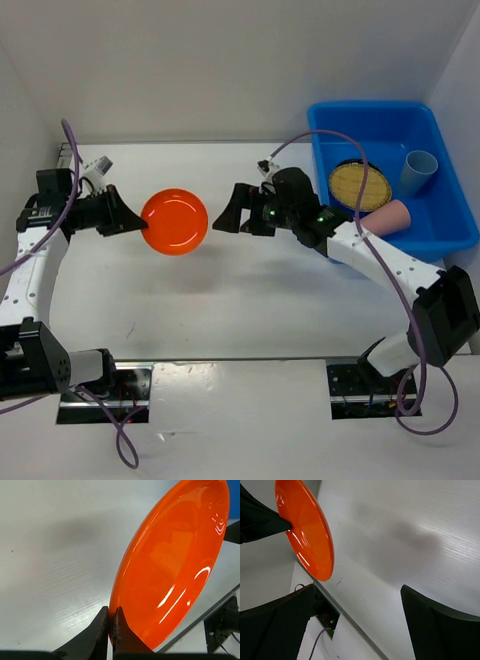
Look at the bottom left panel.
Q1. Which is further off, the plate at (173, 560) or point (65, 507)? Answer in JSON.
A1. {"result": "point (65, 507)"}

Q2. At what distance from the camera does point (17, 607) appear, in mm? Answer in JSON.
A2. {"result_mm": 306}

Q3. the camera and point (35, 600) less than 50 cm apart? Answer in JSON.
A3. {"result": true}

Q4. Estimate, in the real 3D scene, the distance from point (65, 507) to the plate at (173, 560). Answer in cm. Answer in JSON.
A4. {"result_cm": 20.8}

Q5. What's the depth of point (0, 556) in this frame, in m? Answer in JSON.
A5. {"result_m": 0.293}

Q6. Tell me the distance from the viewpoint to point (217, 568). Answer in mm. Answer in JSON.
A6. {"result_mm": 656}

